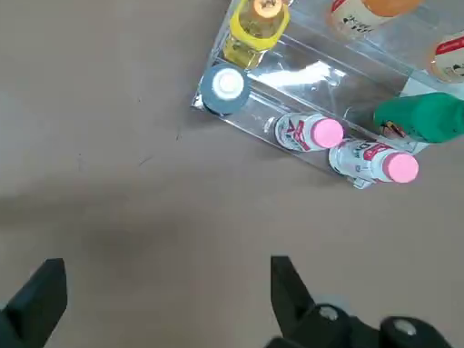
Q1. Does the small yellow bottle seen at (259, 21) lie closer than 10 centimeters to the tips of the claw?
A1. no

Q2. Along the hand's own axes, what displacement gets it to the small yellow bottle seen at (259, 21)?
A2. 7.8 centimeters to the right, then 14.8 centimeters up, then 22.4 centimeters forward

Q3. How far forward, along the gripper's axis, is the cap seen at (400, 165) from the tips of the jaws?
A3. 30.3 centimeters

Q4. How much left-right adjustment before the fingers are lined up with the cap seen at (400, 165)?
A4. 28.2 centimeters to the right

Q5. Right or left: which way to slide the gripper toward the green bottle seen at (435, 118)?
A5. right

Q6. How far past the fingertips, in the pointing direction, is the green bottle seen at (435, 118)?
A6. 27.5 centimeters

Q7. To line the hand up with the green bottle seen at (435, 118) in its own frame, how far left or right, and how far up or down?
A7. 30.3 centimeters to the right, then 4.4 centimeters up

